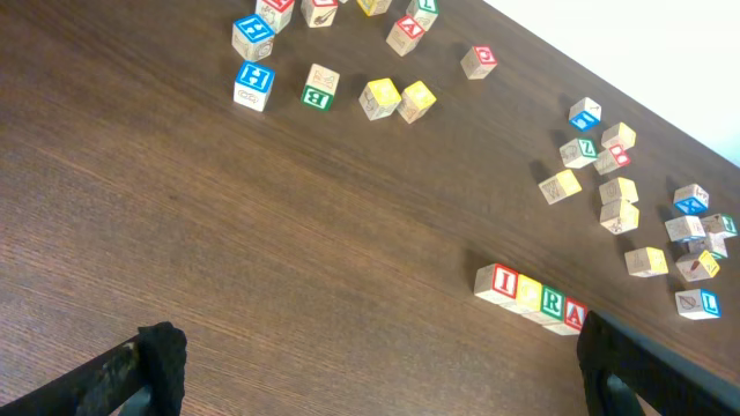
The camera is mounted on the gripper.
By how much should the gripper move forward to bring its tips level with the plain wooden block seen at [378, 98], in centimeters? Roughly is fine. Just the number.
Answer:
34
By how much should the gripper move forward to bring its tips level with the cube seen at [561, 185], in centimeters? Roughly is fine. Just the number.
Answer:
36
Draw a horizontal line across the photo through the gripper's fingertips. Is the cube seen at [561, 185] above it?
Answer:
yes
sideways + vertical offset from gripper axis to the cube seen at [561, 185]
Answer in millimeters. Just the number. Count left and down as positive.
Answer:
(-235, 105)
